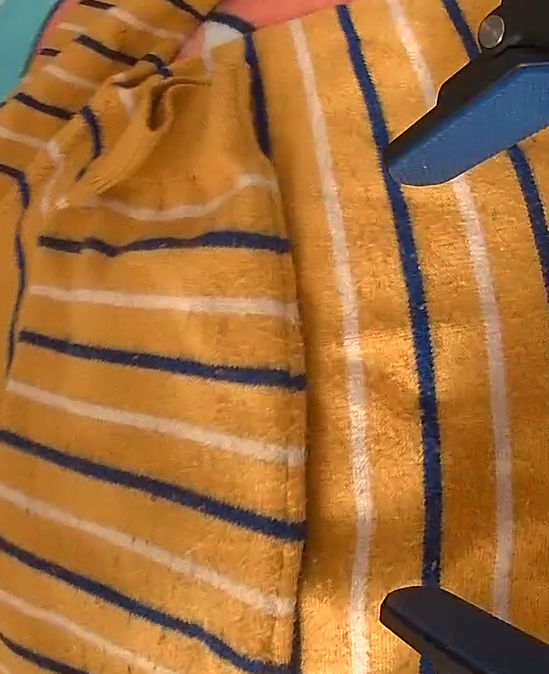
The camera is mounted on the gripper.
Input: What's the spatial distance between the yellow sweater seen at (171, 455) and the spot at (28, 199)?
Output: 146 mm
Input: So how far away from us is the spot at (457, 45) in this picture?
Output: 144 mm
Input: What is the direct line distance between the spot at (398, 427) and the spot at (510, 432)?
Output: 32 mm
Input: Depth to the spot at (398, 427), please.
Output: 133 mm
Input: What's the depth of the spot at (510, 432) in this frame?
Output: 121 mm
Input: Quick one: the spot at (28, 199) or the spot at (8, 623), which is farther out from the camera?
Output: the spot at (28, 199)
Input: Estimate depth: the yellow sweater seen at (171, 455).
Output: 146 mm
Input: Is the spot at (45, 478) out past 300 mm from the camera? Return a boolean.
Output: false
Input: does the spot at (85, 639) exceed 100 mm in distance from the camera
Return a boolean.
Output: true
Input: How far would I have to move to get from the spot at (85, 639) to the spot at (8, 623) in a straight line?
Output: 38 mm
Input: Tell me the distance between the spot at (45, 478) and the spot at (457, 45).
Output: 214 mm
